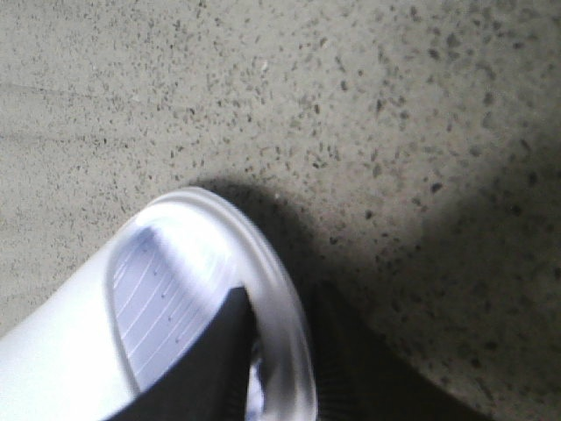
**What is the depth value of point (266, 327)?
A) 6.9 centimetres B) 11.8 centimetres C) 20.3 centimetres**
B) 11.8 centimetres

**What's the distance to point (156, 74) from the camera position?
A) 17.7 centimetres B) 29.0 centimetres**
A) 17.7 centimetres

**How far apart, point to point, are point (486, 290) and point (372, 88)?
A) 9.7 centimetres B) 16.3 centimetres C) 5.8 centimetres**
C) 5.8 centimetres

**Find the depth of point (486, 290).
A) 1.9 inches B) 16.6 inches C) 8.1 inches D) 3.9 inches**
D) 3.9 inches

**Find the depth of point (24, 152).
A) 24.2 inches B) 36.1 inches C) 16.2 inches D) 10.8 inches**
D) 10.8 inches

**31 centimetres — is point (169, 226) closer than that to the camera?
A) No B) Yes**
B) Yes

